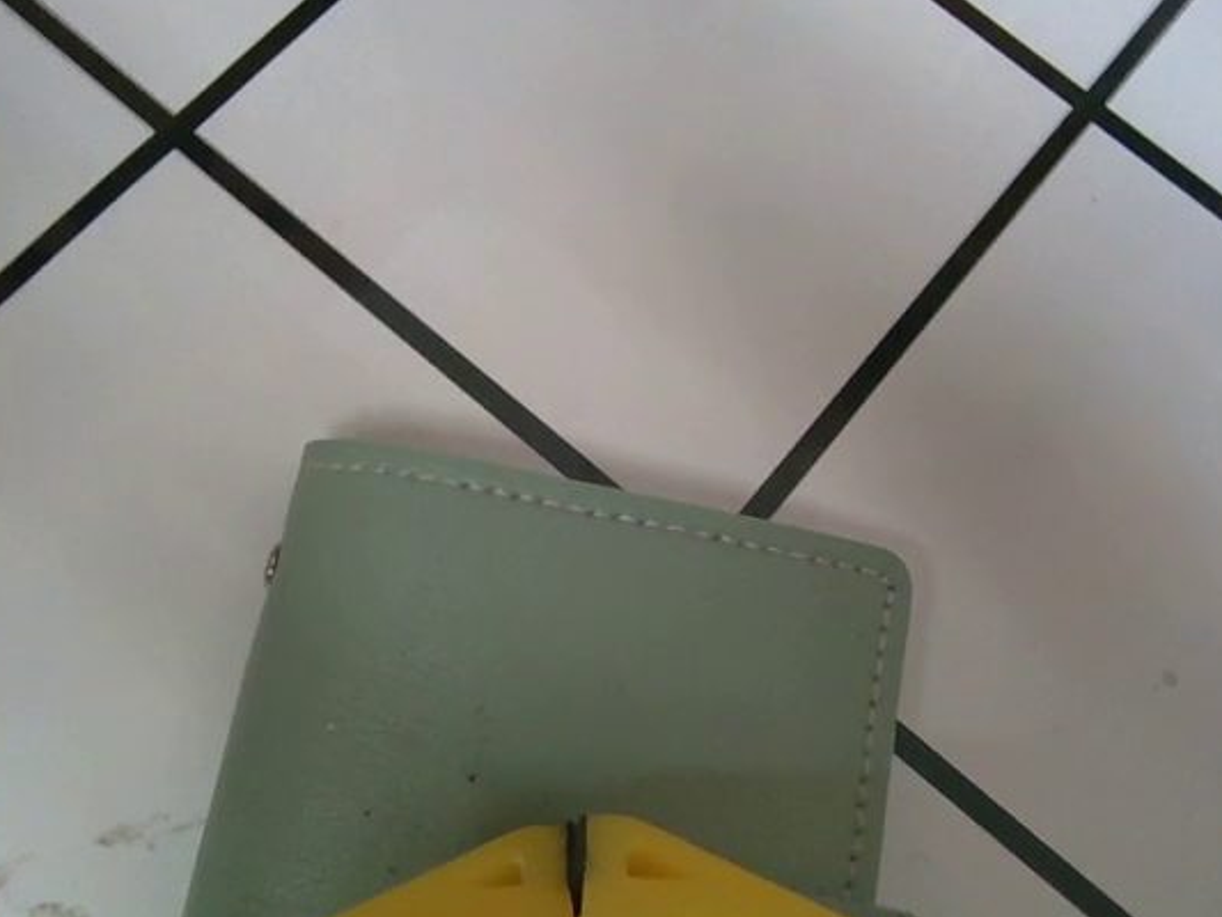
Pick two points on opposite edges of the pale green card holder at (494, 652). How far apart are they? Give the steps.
Real size: about 7.7 cm
Edge pixels: (228, 745), (890, 745)
Size in the image = 890 - 228 = 662 px
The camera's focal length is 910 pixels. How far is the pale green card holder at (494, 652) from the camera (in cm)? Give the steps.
Distance from the camera = focal length * real size / size in the image = 910 * 7.7 / 662 = 10.6 cm
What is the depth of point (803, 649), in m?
0.107
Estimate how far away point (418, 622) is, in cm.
10.5
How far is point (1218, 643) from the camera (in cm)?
12.7
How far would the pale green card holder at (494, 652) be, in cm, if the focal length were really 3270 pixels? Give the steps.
Distance from the camera = focal length * real size / size in the image = 3270 * 7.7 / 662 = 38.0 cm
